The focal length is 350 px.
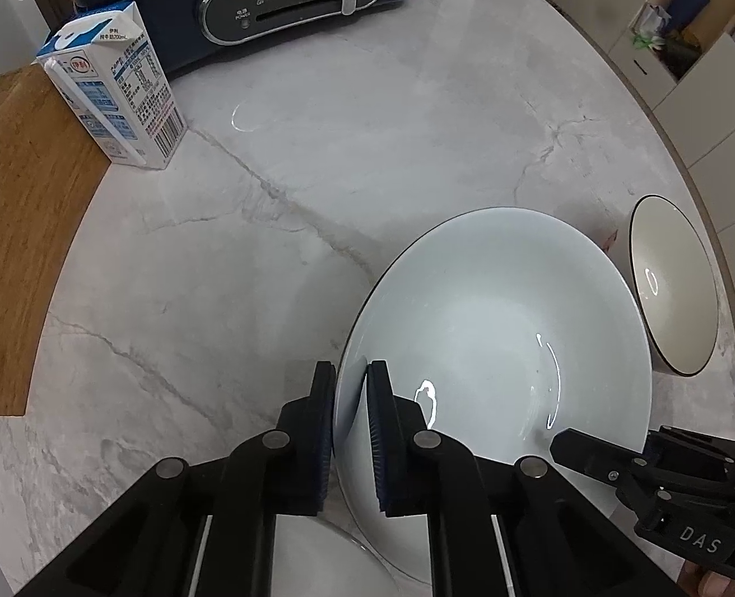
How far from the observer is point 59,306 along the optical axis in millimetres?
172

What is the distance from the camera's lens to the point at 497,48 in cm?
28.6

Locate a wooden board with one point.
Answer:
(9, 239)

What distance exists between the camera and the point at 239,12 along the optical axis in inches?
6.81

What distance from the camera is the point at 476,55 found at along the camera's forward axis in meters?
0.275

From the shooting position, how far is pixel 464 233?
0.471 ft

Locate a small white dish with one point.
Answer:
(328, 592)

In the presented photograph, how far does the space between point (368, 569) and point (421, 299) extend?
0.164m

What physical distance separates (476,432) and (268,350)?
0.120 m

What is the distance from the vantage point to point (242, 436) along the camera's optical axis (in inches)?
6.81

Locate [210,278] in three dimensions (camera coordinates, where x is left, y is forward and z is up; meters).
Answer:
(0.094, 0.192, 0.012)

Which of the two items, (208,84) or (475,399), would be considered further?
(208,84)

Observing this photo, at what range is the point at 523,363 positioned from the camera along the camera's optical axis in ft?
0.557

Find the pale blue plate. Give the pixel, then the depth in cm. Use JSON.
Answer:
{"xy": [496, 329], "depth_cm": 16.7}

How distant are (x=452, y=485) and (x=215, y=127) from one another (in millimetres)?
262

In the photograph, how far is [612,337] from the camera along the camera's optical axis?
0.496ft

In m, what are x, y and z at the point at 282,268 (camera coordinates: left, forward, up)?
(0.050, 0.199, 0.018)

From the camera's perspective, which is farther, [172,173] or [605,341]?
[172,173]

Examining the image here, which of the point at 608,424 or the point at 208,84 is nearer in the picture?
the point at 608,424

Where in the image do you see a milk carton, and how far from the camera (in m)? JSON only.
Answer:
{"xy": [115, 88], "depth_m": 0.121}

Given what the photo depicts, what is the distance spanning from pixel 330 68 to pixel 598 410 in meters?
0.315

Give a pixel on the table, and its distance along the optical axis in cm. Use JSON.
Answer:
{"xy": [306, 161], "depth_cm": 21.9}
